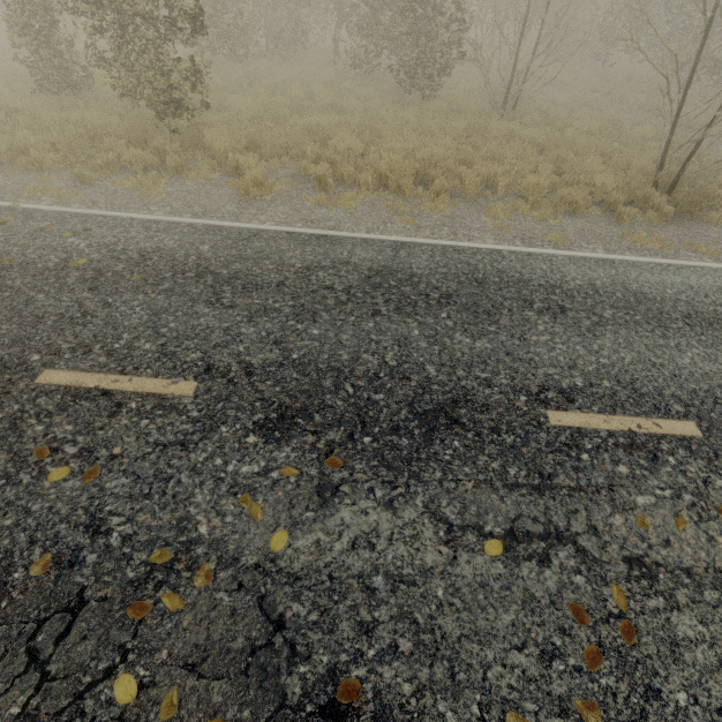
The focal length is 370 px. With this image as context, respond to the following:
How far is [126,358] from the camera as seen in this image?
12.5 ft

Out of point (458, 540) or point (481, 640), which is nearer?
point (481, 640)

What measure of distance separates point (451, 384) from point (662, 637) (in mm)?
2364

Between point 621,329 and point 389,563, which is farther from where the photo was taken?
point 621,329

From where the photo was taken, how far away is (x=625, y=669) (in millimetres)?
2370

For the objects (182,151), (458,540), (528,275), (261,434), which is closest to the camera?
(458,540)

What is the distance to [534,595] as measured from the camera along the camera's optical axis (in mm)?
2601

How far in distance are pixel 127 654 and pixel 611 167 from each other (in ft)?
42.3

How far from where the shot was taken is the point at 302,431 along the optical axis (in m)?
3.35

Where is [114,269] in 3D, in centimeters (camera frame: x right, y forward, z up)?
(-330, 490, 123)

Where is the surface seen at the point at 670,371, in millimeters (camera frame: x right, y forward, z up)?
(3540, 4259, -124)

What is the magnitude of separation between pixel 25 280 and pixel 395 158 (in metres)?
7.01

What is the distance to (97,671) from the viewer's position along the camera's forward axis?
85.5 inches

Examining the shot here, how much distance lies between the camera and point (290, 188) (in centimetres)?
773

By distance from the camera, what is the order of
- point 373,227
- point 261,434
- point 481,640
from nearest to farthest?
point 481,640, point 261,434, point 373,227

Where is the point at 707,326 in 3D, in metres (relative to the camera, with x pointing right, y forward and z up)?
(4.60, 4.95, 0.45)

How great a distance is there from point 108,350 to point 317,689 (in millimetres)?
3572

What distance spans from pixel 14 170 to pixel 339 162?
6.63m

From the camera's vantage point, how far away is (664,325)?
193 inches

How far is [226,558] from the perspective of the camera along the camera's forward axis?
8.56 feet

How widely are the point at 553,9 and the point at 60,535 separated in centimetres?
3330

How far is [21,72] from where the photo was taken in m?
11.4

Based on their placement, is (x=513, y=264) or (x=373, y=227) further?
(x=373, y=227)
